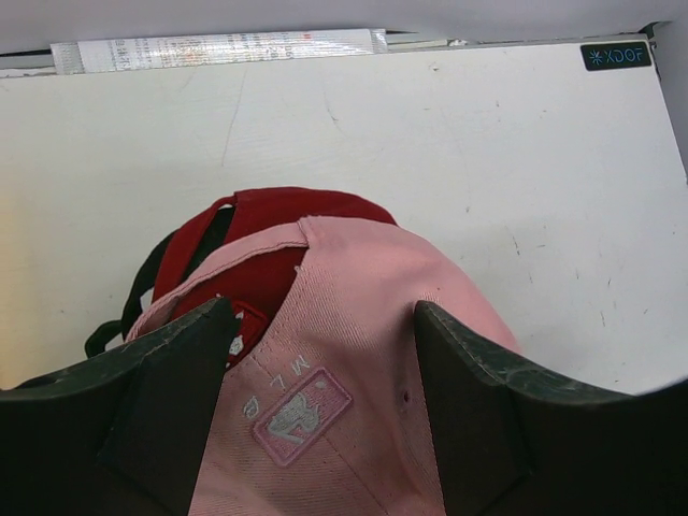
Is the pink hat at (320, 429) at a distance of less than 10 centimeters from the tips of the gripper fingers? yep
